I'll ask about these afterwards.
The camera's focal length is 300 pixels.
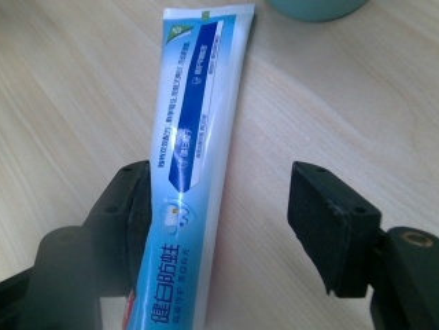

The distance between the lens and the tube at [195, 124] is 15 cm.
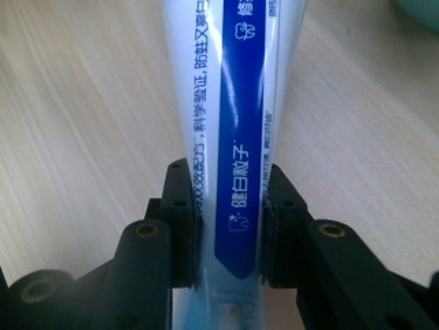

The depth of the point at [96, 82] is 17 cm.
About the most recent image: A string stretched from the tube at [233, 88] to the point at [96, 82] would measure 13 cm.
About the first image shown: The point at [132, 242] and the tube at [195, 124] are 9 cm apart.
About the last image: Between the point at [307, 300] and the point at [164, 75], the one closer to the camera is the point at [307, 300].
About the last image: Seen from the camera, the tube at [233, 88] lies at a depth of 8 cm.
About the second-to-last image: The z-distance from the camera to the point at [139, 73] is 19 cm.
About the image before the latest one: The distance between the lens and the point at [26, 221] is 18 cm.
